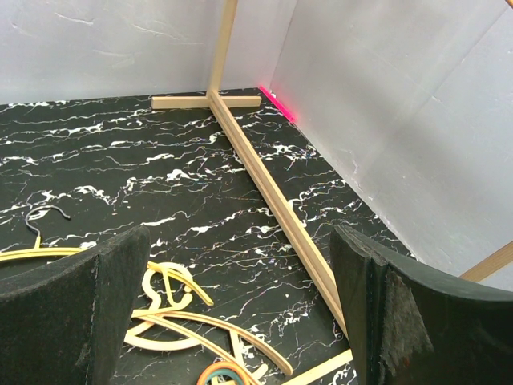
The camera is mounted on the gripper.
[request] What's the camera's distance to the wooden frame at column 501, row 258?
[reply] 10.0 inches.
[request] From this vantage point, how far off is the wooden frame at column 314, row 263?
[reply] 19.4 inches.
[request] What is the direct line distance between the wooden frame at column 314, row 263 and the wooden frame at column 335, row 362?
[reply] 5.6 inches.
